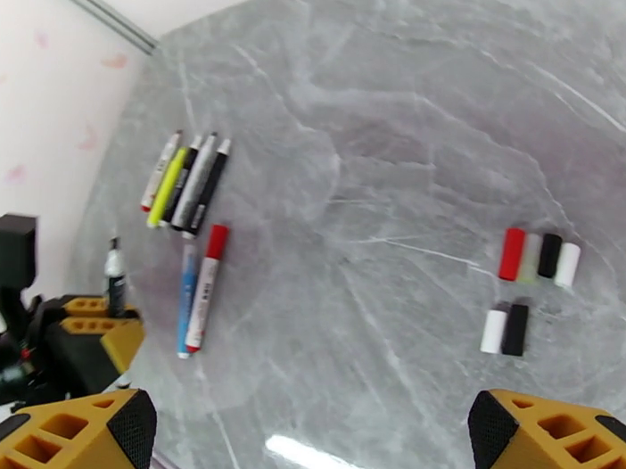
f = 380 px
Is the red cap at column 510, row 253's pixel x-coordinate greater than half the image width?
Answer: yes
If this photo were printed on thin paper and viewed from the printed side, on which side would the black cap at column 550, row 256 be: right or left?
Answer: right
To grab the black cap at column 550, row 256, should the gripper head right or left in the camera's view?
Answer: right
